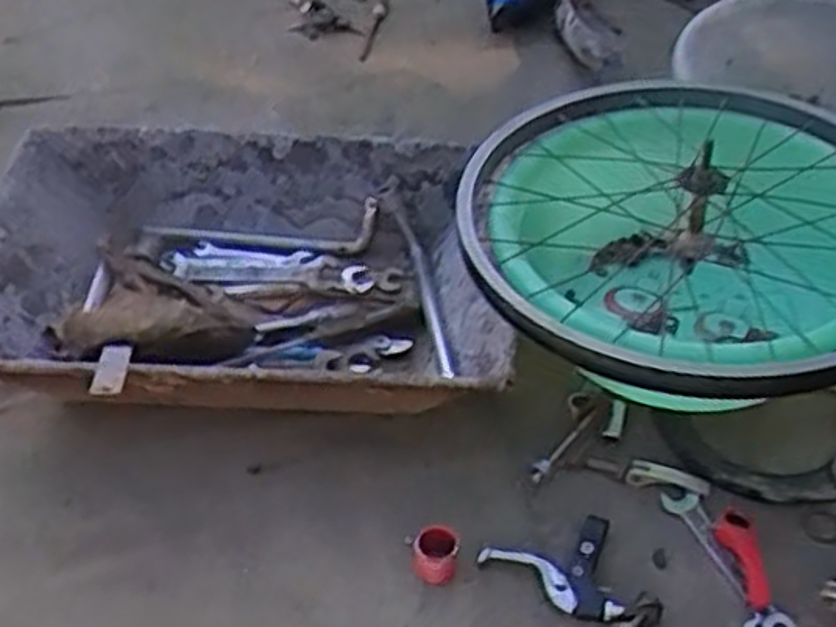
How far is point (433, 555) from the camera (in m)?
0.80
